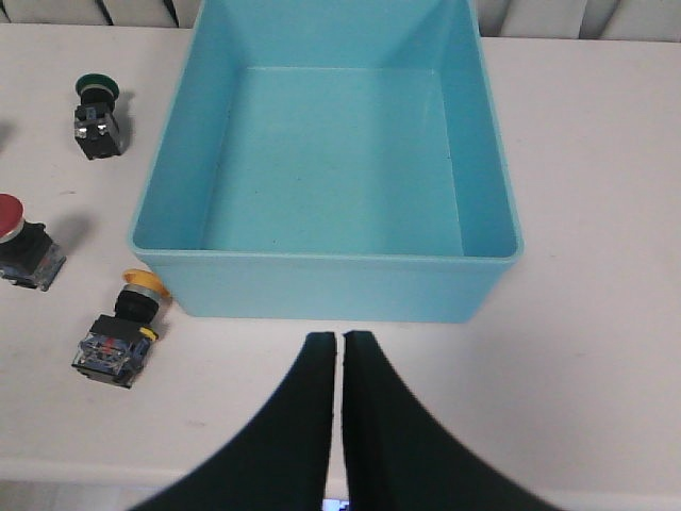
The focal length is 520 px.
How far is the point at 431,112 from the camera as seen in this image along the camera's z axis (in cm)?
53.3

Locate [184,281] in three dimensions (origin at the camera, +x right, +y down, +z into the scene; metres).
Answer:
(-0.100, 0.025, 0.344)

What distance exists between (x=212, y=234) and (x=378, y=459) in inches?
15.37

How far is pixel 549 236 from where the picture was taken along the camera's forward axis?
1.468ft

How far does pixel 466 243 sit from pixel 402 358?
0.112 metres

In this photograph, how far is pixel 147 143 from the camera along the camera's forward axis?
1.654 ft

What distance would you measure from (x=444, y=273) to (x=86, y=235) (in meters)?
0.303

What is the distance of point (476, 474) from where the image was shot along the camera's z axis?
0.210 ft

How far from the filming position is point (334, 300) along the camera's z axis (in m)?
0.369

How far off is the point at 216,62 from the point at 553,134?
32.9 centimetres

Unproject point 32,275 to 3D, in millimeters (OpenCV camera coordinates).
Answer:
(-229, 24, 397)

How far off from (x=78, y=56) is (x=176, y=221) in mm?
310

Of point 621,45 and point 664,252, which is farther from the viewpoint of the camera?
point 621,45

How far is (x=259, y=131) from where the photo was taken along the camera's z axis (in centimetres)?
51.0

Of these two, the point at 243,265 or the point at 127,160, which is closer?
the point at 243,265

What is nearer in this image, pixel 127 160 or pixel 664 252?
pixel 664 252

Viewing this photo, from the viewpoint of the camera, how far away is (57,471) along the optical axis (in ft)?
1.113

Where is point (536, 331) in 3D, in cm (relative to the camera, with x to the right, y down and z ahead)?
(15.2, 6.7, 40.0)

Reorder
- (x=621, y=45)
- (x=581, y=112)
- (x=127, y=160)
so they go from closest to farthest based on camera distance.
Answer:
1. (x=127, y=160)
2. (x=581, y=112)
3. (x=621, y=45)

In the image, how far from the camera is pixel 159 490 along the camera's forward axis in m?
0.344

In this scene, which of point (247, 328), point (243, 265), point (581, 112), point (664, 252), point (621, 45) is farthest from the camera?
point (621, 45)

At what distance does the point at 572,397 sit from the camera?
0.374 m

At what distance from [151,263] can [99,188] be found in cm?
19.2
